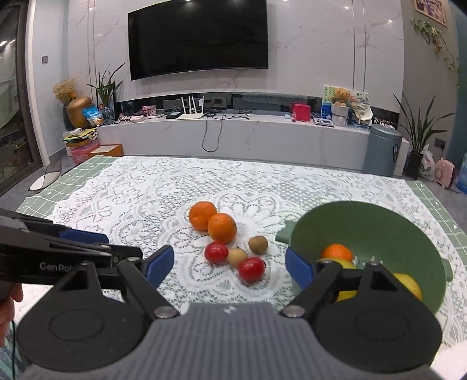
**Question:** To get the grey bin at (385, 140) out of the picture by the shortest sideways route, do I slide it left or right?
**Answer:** Right

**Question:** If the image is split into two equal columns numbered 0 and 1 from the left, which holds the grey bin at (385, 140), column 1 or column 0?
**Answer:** Column 1

